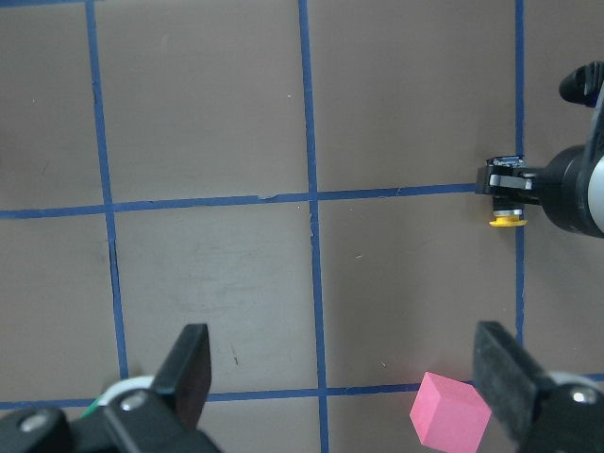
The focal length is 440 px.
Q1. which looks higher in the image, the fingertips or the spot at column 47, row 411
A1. the fingertips

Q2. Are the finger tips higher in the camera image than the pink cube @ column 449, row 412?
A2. yes

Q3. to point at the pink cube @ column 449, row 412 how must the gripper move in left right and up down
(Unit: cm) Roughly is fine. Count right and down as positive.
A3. +13, +22

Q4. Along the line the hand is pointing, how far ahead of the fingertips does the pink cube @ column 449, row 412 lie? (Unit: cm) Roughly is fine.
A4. 27

